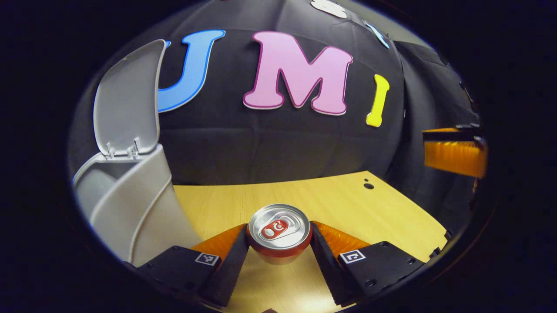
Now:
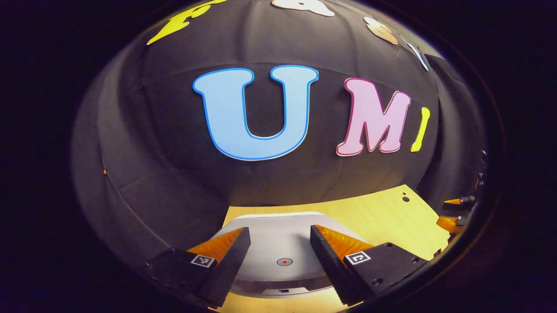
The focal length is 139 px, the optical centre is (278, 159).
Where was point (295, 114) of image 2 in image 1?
[195, 67]
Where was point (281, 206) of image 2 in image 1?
[200, 186]
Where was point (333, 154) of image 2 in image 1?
[241, 106]
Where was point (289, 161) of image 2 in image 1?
[190, 117]
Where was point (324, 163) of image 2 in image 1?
[232, 118]
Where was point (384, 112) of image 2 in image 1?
[310, 62]
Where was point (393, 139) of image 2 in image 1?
[332, 97]
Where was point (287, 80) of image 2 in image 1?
[194, 40]
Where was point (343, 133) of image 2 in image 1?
[252, 81]
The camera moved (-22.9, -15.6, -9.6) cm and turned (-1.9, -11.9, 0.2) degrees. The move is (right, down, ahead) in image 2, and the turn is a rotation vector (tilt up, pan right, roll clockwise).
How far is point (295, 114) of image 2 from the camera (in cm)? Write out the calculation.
Match in image 1: (195, 67)
Lens distortion: too large to triangulate
Estimated depth ≈ 38.5 cm
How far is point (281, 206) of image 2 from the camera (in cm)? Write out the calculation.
Match in image 1: (200, 186)
Lens distortion: too large to triangulate
Estimated depth ≈ 66.3 cm
